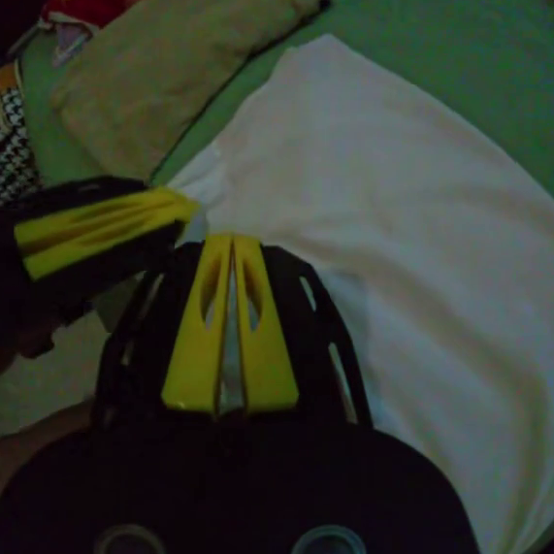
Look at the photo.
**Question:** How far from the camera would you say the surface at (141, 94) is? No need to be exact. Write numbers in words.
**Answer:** thirty-two centimetres

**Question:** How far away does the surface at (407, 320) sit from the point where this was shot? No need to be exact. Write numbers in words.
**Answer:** twenty-five centimetres

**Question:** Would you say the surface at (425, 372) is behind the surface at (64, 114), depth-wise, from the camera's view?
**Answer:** no

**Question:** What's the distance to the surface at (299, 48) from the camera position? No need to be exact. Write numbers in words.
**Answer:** thirty-two centimetres

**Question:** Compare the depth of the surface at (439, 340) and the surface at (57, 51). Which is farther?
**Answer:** the surface at (57, 51)

